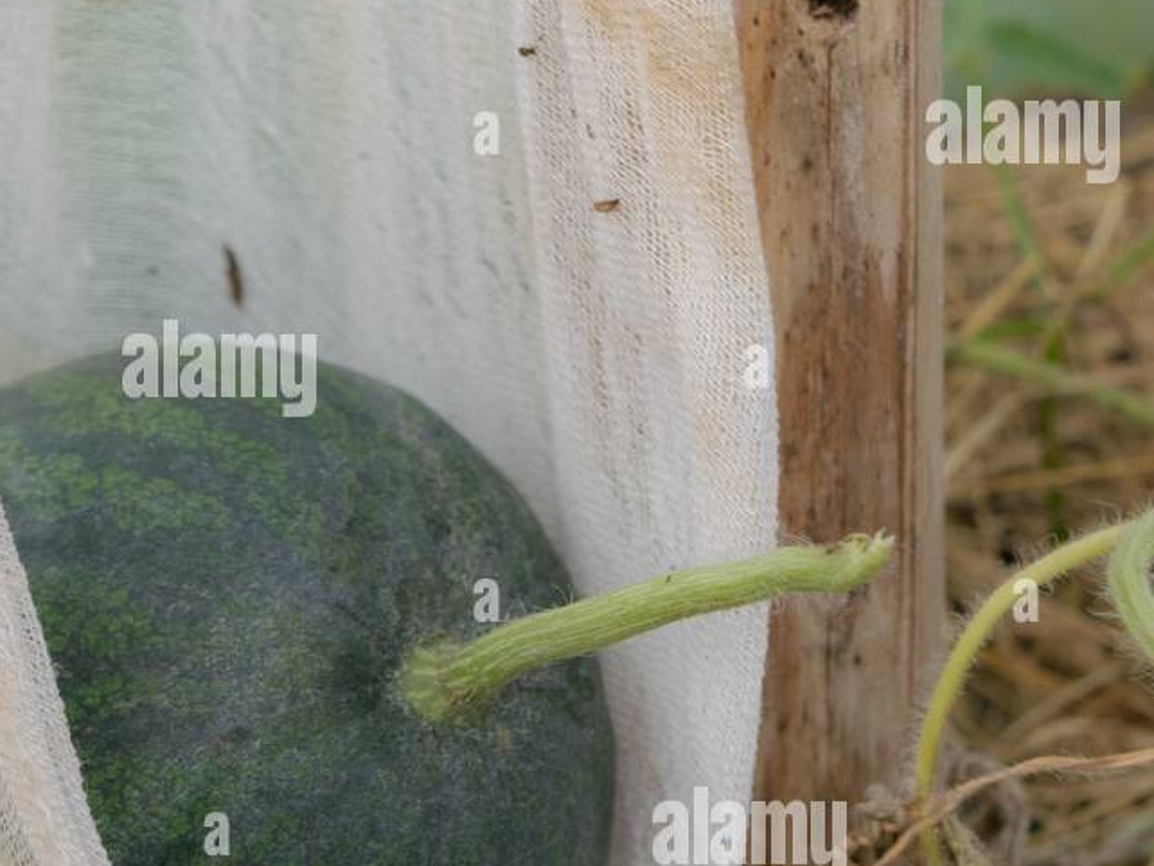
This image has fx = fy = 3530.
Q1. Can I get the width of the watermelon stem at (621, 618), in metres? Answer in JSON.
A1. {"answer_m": 0.010}

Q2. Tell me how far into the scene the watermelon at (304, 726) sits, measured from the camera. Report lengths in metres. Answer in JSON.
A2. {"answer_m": 0.775}

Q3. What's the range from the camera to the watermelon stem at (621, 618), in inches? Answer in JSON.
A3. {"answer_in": 29.1}

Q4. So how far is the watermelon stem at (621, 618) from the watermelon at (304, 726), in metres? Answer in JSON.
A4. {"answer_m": 0.078}

